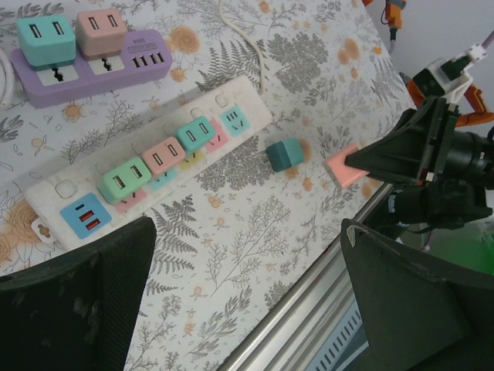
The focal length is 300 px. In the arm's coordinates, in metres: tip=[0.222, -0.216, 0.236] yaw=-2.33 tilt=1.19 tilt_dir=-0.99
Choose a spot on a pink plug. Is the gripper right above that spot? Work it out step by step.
Pink plug: pixel (100, 28)
Going straight down, the gripper lands at: (148, 247)
Error right in the image ~ -0.079 m
Error up in the image ~ 0.194 m
Image right, in the arm's axes = (cos(yaw), sin(yaw)) = (cos(-2.33), sin(-2.33)) = (-0.688, -0.725)
Image up, in the arm's axes = (-sin(yaw), cos(yaw)) = (0.725, -0.688)
Move = error right * image right + error up * image up = -0.079 * (-0.688, -0.725) + 0.194 * (0.725, -0.688) = (0.195, -0.076) m
Goal = tip + move = (0.222, -0.216) + (0.195, -0.076) = (0.417, -0.292) m
Length of the move = sqrt(0.195**2 + (-0.076)**2) = 0.209 m
Lined up (within 0.02 m)? 0.209 >= 0.02, so no
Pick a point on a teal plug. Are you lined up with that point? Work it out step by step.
Teal plug: pixel (47, 38)
Going straight down, the gripper lands at: (148, 247)
Error right in the image ~ -0.118 m
Error up in the image ~ 0.168 m
Image right, in the arm's axes = (cos(yaw), sin(yaw)) = (cos(-2.33), sin(-2.33)) = (-0.688, -0.725)
Image up, in the arm's axes = (-sin(yaw), cos(yaw)) = (0.725, -0.688)
Move = error right * image right + error up * image up = -0.118 * (-0.688, -0.725) + 0.168 * (0.725, -0.688) = (0.203, -0.030) m
Goal = tip + move = (0.222, -0.216) + (0.203, -0.030) = (0.425, -0.246) m
Length of the move = sqrt(0.203**2 + (-0.030)**2) = 0.205 m
Lined up (within 0.02 m)? 0.205 >= 0.02, so no
